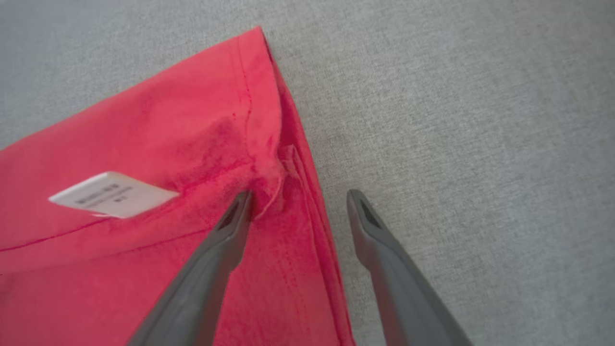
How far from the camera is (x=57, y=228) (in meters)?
0.12

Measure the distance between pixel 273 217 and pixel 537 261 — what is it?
0.12 meters

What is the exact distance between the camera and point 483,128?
0.357ft

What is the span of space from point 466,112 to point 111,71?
0.21 meters

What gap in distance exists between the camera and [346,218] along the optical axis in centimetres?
11.2

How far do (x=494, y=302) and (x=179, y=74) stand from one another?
194mm

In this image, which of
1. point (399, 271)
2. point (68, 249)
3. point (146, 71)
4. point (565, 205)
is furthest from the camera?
point (146, 71)

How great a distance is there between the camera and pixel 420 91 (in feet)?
0.38

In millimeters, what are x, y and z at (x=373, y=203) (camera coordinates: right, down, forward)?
(31, 6, 111)

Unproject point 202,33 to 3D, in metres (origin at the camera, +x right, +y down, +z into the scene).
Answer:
(-0.066, -0.099, 0.145)

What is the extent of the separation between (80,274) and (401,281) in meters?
0.17

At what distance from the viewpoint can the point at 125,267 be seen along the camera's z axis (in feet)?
0.41

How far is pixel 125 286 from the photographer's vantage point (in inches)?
4.93

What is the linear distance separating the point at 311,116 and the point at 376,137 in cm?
3.5

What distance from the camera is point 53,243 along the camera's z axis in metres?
0.12

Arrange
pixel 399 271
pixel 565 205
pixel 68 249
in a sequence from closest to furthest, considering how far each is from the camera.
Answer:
pixel 399 271 → pixel 565 205 → pixel 68 249

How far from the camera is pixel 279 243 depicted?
0.11m

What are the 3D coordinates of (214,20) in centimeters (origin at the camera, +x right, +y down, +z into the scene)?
(-5.9, -10.8, 14.6)

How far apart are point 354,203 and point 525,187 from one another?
0.259 feet

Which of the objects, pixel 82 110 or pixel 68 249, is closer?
pixel 68 249

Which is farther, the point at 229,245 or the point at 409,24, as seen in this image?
the point at 409,24

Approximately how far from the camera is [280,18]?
0.14 meters

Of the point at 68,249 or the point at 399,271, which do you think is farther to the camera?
the point at 68,249
